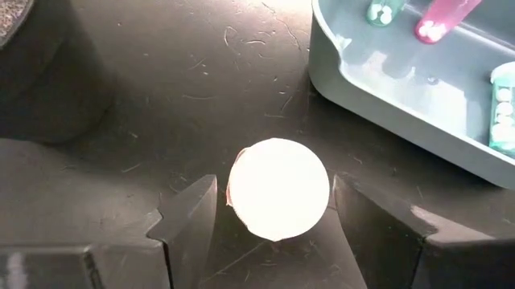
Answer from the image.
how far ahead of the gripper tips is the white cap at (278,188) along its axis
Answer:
approximately 0.8 centimetres
